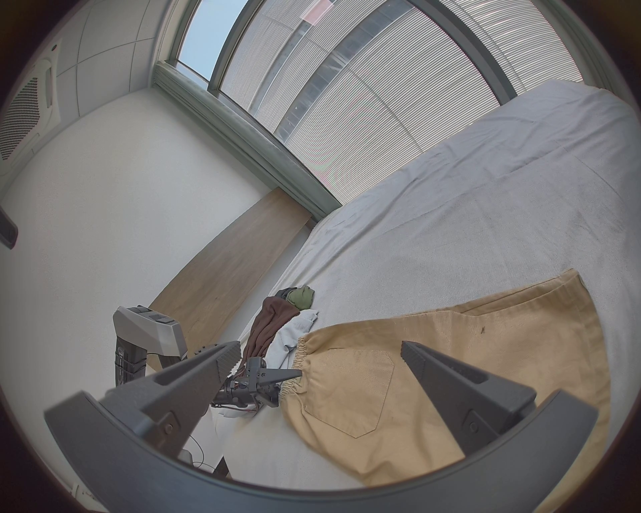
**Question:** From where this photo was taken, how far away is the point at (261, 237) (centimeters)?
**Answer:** 115.6 centimeters

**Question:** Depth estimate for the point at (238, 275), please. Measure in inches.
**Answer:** 38.6 inches

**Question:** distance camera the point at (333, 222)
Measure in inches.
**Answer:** 43.4 inches

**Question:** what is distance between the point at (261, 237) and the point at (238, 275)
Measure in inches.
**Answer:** 12.3 inches

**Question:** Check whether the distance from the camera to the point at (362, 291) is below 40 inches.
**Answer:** yes

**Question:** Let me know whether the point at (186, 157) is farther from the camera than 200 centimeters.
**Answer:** no

